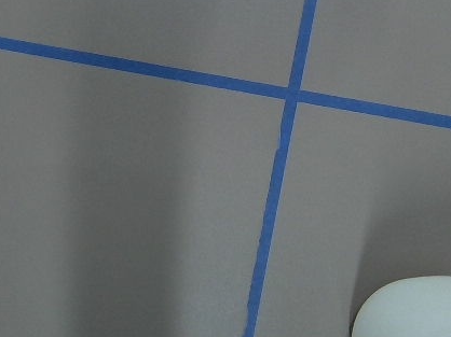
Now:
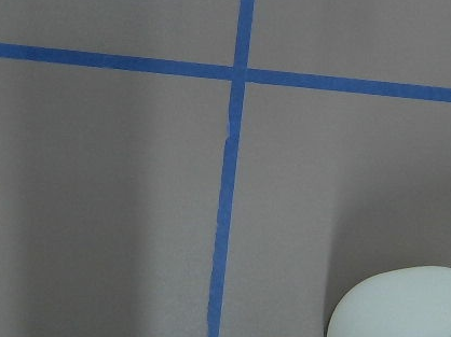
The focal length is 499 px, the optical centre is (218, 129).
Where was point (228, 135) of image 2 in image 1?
[278, 146]
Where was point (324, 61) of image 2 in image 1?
[367, 89]
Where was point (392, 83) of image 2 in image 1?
[426, 112]
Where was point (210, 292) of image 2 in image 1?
[252, 282]
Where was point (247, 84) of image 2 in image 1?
[299, 104]
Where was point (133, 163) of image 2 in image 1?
[194, 164]
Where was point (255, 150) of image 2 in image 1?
[301, 161]
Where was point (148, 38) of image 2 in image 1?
[216, 57]
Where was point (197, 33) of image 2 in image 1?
[259, 57]
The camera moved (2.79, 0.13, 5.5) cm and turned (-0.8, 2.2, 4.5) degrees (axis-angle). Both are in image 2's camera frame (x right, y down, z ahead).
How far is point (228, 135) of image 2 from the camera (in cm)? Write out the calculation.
Match in image 1: (278, 146)
Lens distortion: small
Without the rotation = (278, 146) rotated by (0.8, -2.2, -4.5) degrees = (260, 135)
Shift in x = 260 - 228 = 32 px
Pixels from centre = 260 - 218 = 42 px
Depth = (focal length * move right - pixels from centre * move ahead) / shift = (499 * 2.79 - 42 * 5.5) / 32 = (1392.21 - 231) / 32 = 1161.21 / 32 = 36.3 cm
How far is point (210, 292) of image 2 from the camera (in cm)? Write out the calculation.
Match in image 1: (252, 282)
Lens distortion: small
Without the rotation = (252, 282) rotated by (0.8, -2.2, -4.5) degrees = (244, 272)
Shift in x = 244 - 210 = 34 px
Pixels from centre = 244 - 218 = 26 px
Depth = (focal length * move right - pixels from centre * move ahead) / shift = (499 * 2.79 - 26 * 5.5) / 34 = (1392.21 - 143) / 34 = 1249.21 / 34 = 36.7 cm
